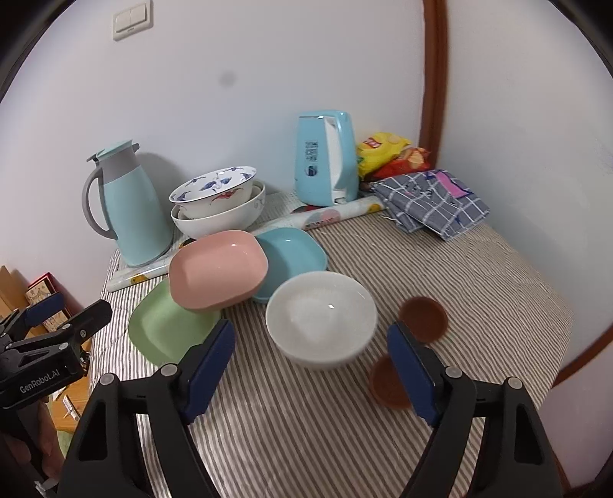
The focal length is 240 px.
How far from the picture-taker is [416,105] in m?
0.58

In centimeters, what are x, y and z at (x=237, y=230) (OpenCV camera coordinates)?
(-11.8, -4.8, 36.5)

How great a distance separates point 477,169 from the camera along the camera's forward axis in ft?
1.79

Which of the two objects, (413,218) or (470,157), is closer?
(413,218)

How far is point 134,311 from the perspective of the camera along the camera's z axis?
28.4 centimetres

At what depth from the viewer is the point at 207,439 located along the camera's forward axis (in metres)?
0.19

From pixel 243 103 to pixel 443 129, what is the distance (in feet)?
2.05

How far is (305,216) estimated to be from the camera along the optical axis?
44.5 cm

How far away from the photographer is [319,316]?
0.29 metres

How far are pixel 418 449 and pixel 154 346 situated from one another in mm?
370

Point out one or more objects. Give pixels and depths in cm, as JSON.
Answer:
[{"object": "green plate", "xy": [166, 330], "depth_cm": 29.3}, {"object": "white bowl", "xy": [319, 316], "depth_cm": 29.1}]

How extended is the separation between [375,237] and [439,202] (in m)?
0.20

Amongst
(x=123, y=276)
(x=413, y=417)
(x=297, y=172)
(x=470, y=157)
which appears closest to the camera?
(x=413, y=417)

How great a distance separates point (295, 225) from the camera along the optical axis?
43.5cm

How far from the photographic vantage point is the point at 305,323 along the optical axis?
286mm

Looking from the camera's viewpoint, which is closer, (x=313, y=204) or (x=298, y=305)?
(x=298, y=305)

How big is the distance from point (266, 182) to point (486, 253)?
540mm

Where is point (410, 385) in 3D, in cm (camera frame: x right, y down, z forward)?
(4.0, 5.0, 8.0)
